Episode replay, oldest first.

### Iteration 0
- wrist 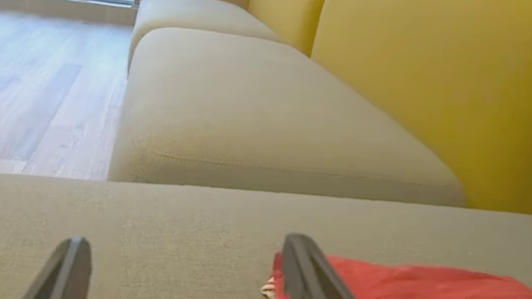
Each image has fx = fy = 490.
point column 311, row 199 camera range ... 0.55 meters.
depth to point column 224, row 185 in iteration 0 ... 0.70 meters.

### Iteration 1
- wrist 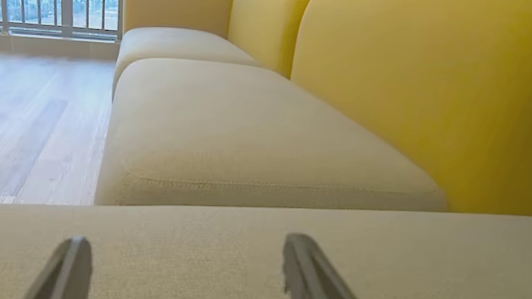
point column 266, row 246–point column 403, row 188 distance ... 0.42 meters.
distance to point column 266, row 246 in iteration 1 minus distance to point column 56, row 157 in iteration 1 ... -1.16 meters.

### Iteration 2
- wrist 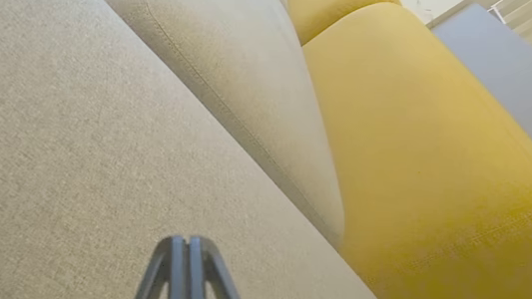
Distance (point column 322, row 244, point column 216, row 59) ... 0.30 meters.
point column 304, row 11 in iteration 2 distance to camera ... 1.94 meters.
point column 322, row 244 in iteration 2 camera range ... 0.55 meters.
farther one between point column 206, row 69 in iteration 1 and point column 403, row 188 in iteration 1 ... Point column 206, row 69 in iteration 1.
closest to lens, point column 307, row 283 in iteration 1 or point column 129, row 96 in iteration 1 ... Point column 307, row 283 in iteration 1.
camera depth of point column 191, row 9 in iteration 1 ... 2.86 meters.
